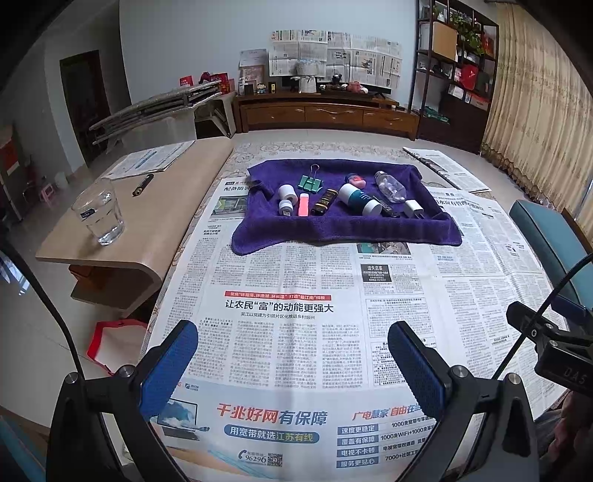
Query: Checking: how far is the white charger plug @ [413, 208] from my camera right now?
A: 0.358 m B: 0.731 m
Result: A
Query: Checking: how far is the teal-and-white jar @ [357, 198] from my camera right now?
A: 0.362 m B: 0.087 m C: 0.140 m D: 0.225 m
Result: A
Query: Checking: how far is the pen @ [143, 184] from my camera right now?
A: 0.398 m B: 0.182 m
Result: A
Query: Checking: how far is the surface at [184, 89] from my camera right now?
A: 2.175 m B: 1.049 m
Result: B
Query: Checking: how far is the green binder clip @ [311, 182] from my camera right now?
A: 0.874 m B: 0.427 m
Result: B
